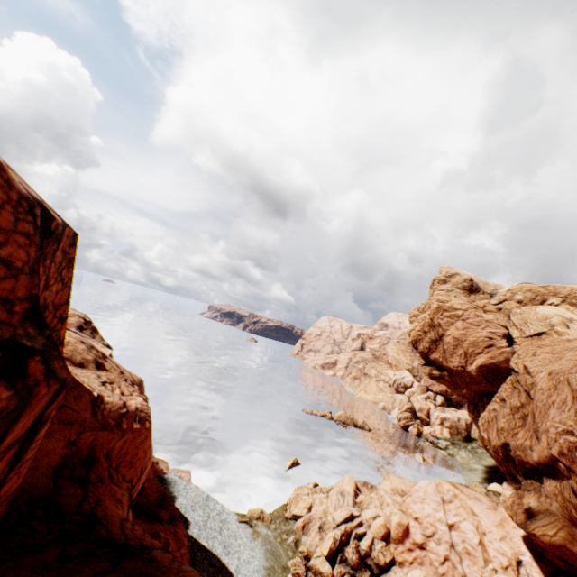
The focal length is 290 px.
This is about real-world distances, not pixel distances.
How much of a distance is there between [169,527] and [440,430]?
7698 centimetres

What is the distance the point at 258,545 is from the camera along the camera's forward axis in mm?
26391

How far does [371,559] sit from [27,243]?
34057 mm

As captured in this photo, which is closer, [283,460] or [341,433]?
[283,460]

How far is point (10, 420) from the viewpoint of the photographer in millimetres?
4766

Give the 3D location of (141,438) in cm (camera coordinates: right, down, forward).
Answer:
(-626, 642, 1234)

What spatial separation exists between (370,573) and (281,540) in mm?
8337

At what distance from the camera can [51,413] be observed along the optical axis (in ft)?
20.8

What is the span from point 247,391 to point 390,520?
5125cm

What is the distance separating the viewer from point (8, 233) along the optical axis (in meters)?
5.41

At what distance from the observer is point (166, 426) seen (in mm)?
44812

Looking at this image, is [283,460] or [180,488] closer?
[180,488]

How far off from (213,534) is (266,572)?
5.51 m

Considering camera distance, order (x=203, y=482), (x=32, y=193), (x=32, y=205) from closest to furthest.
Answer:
(x=32, y=205) → (x=32, y=193) → (x=203, y=482)

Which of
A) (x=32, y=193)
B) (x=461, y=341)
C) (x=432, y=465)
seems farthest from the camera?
(x=432, y=465)

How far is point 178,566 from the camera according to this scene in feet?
25.5

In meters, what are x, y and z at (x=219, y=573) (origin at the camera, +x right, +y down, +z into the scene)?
(-5.26, 21.74, 21.98)

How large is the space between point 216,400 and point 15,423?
202 ft

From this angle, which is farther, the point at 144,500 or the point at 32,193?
the point at 144,500

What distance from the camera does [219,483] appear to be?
34969mm

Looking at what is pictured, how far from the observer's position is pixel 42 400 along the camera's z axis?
553cm

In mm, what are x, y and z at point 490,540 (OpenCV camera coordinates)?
(15555, 19366, 22172)

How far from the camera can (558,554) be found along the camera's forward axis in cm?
1803
